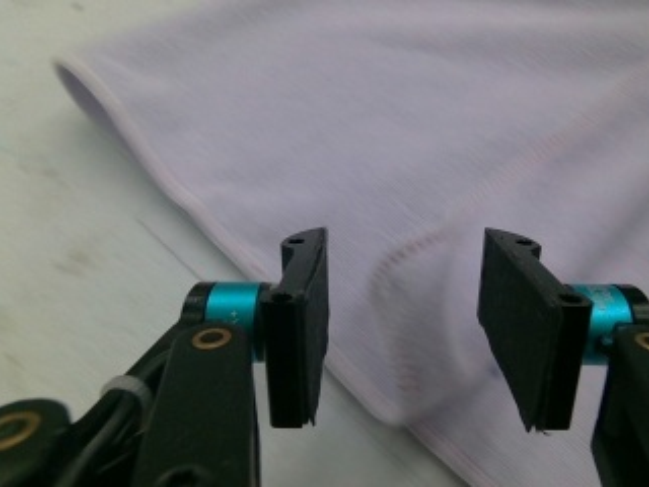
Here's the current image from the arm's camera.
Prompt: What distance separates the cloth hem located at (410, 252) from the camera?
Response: It's roughly 16.8 cm from the lens.

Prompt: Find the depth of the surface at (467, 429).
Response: Estimated at 13.8 cm.

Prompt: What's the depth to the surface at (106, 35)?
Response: I'd say 27.1 cm.

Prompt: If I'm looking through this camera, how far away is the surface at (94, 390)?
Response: I'd say 15.7 cm.

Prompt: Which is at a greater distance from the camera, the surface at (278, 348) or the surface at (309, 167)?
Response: The farther one is the surface at (309, 167).

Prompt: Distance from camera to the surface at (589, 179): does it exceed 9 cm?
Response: Yes

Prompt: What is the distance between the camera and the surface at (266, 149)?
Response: Estimated at 20.9 cm.

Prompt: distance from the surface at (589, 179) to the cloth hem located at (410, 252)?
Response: Looks like 9.1 cm.

